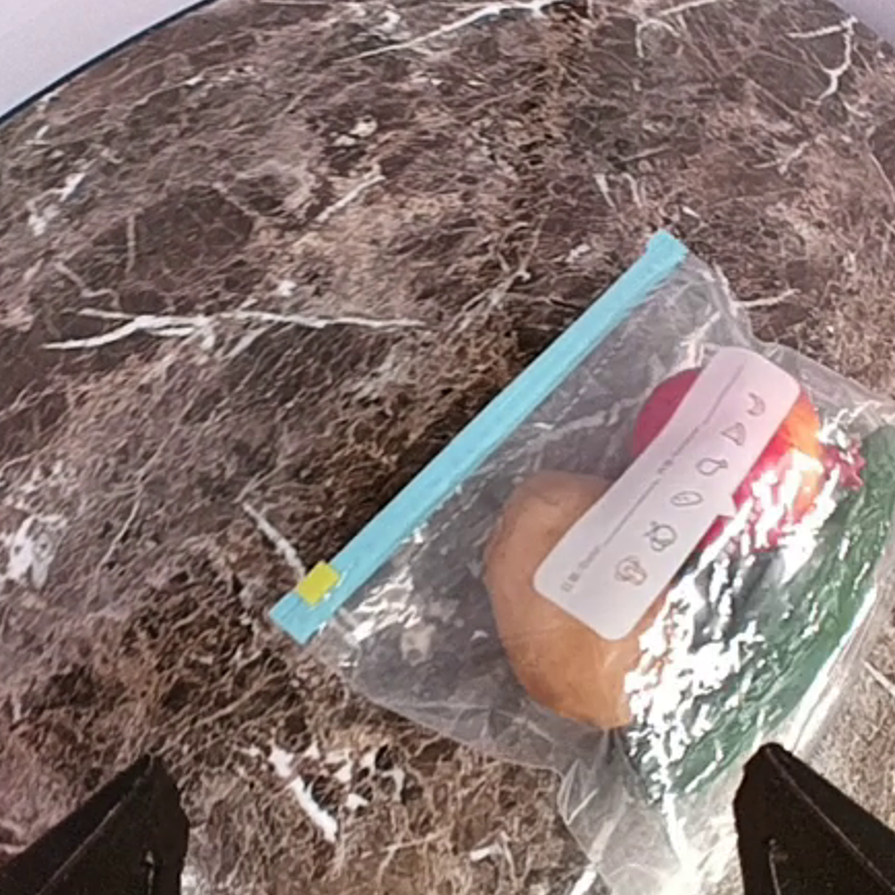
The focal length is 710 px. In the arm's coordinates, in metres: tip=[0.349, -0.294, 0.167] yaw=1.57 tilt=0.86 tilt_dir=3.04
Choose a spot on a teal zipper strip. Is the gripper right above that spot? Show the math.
Teal zipper strip: pixel (302, 615)
Where the gripper would land: (409, 760)
Offset right in the image ~ -0.038 m
Offset up in the image ~ 0.051 m
Image right, in the arm's axes = (cos(yaw), sin(yaw)) = (cos(1.57), sin(1.57)) = (0.001, 1.000)
Image up, in the arm's axes = (-sin(yaw), cos(yaw)) = (-1.000, 0.001)
Move = offset right * image right + offset up * image up = -0.038 * (0.001, 1.000) + 0.051 * (-1.000, 0.001) = (-0.051, -0.038) m
New position = tip + move = (0.349, -0.294) + (-0.051, -0.038) = (0.298, -0.332) m
Length of the move = sqrt((-0.051)**2 + (-0.038)**2) = 0.064 m
Lined up (within 0.02 m)? 0.064 >= 0.02, so no
